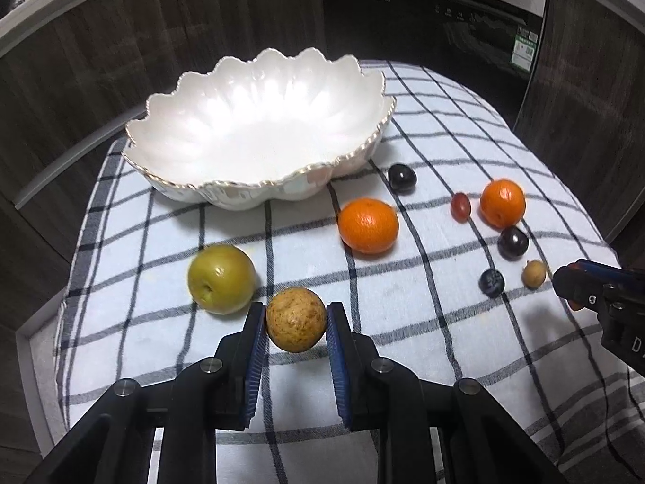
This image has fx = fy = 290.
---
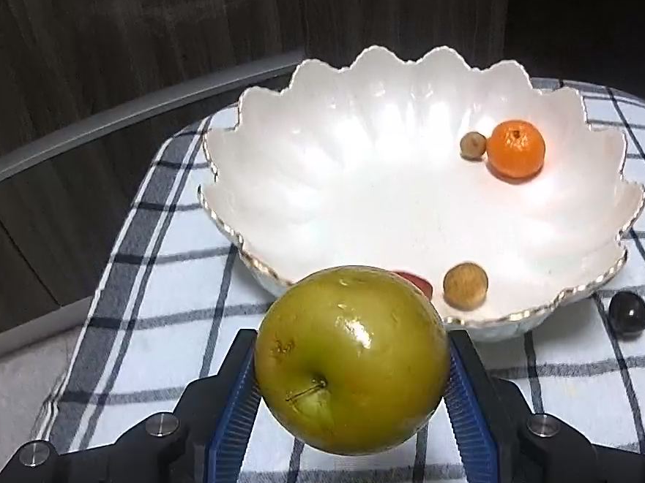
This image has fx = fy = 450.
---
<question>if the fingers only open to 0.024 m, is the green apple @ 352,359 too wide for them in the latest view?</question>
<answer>yes</answer>
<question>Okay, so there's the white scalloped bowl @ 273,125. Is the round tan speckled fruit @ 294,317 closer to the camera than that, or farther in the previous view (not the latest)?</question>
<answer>closer</answer>
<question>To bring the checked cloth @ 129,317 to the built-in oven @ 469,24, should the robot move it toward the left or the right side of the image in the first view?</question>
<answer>right</answer>
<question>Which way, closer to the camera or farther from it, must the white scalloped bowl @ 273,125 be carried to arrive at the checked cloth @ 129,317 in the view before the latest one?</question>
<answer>closer</answer>
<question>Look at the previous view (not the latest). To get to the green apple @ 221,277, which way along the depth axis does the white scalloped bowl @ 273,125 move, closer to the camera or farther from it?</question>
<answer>closer</answer>
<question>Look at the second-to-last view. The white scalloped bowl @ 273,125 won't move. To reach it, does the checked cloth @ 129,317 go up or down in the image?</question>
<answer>up</answer>
